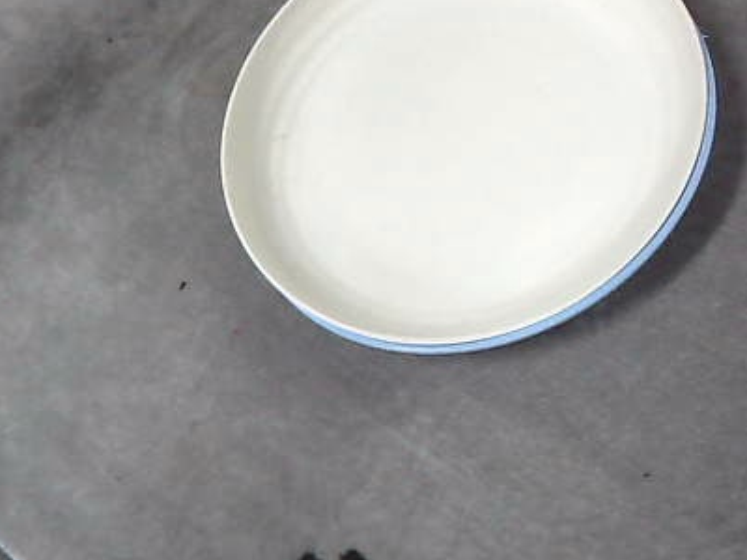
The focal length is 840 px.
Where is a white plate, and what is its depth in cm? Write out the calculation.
Position in the image: (471, 118)
Opposite edges: (223, 142), (708, 142)
Size in pixels = 708 - 223 = 485 px
Physical size ~ 20.6 cm
Depth = focal length * physical size / size in pixels = 840 * 20.6 / 485 = 35.7 cm
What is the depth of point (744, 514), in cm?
29.0
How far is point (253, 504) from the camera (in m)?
0.362
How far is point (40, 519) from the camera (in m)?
0.400
